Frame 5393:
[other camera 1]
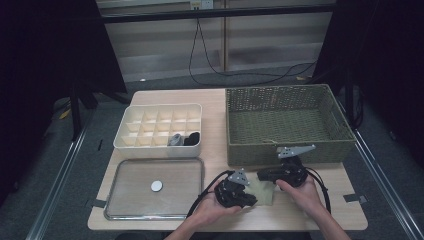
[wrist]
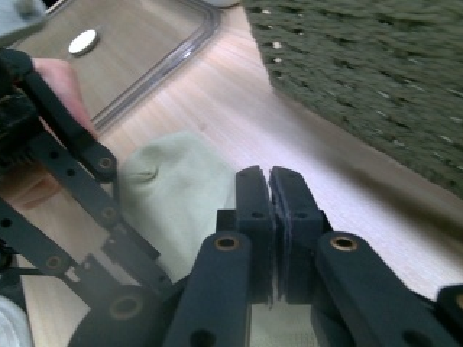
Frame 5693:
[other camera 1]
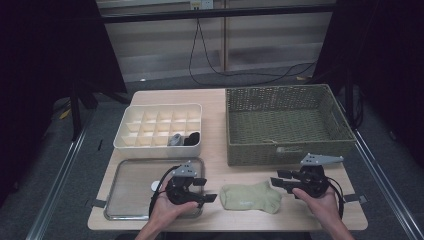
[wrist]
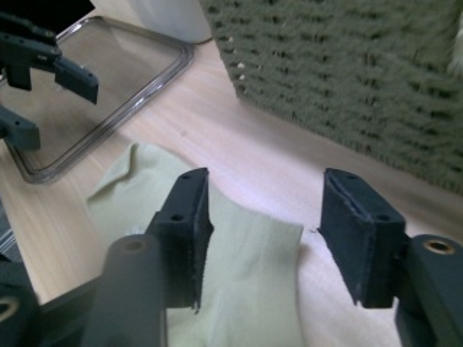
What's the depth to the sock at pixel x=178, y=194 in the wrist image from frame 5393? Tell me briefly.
It's roughly 0.18 meters from the lens.
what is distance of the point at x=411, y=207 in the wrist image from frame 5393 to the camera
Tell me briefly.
0.13 meters.
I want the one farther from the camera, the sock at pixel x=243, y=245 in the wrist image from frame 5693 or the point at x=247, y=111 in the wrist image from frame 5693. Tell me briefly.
Looks like the point at x=247, y=111 in the wrist image from frame 5693.
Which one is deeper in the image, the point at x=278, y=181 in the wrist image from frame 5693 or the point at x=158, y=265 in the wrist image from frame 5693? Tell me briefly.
The farther one is the point at x=278, y=181 in the wrist image from frame 5693.
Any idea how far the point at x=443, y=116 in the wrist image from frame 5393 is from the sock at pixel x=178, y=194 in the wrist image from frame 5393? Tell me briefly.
Around 0.13 meters, point to point.
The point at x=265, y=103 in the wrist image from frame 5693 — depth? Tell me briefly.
The point at x=265, y=103 in the wrist image from frame 5693 sits about 0.23 meters away.
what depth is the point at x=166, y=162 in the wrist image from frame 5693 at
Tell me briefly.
I'd say 0.24 meters.
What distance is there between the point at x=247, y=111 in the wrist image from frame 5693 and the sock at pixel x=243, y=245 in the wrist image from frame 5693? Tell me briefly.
roughly 0.11 meters
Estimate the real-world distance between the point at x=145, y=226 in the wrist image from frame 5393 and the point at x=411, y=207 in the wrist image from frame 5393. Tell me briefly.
0.14 meters
